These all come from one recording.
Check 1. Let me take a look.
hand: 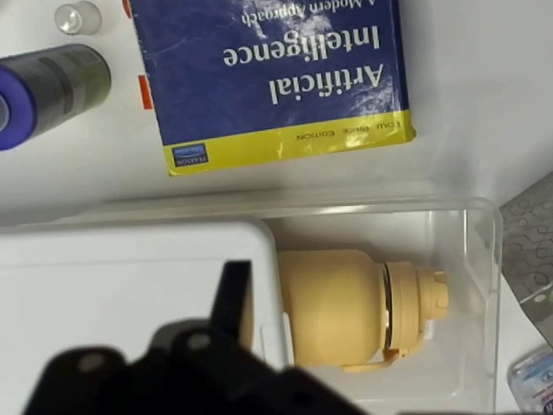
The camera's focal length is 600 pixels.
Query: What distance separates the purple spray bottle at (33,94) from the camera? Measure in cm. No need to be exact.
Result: 34 centimeters.
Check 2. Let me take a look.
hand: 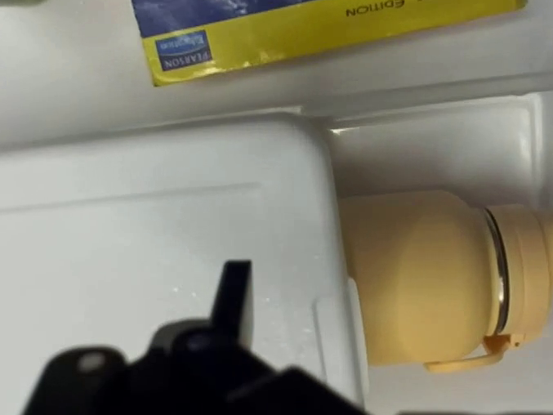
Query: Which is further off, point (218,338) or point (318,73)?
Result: Point (318,73).
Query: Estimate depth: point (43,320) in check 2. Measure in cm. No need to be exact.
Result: 24 centimeters.
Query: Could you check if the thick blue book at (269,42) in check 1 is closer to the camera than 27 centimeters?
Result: No.
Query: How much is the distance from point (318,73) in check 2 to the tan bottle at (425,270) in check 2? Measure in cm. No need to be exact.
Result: 13 centimeters.
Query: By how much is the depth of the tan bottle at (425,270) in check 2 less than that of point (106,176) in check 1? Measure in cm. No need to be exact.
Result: 21 centimeters.
